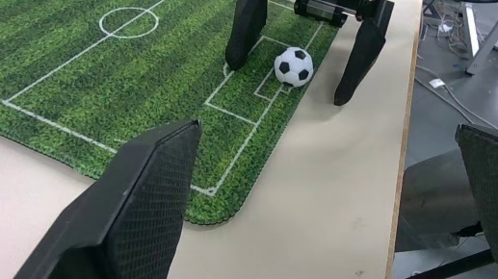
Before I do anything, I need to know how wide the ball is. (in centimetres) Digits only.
2.2

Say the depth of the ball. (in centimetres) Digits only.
21.2

